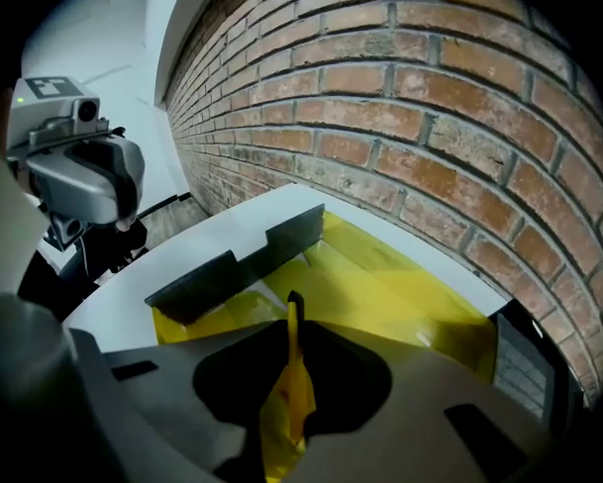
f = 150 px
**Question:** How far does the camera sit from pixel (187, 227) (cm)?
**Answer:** 134.7

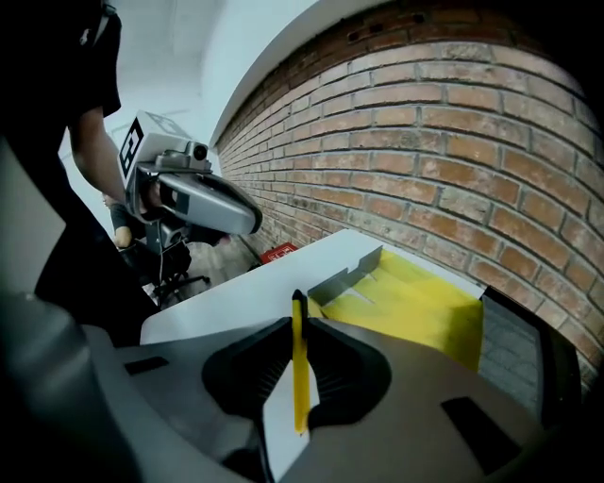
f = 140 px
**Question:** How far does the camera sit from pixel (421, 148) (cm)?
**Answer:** 22.4

